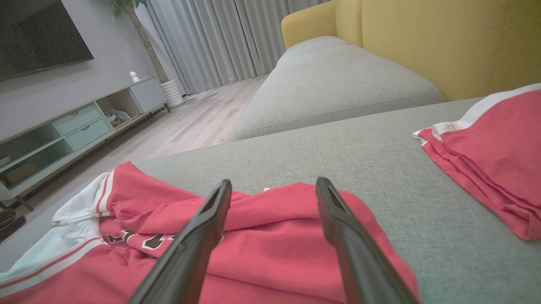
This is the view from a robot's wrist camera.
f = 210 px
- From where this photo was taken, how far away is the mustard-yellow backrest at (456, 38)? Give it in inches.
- 17.2 in
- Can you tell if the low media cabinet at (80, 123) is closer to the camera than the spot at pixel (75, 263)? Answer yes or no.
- no
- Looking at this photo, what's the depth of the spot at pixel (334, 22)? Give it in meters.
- 2.206 m
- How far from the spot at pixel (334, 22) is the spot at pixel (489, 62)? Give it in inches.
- 90.6 in
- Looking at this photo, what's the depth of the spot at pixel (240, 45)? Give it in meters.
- 3.298 m
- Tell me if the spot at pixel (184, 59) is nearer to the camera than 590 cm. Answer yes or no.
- yes
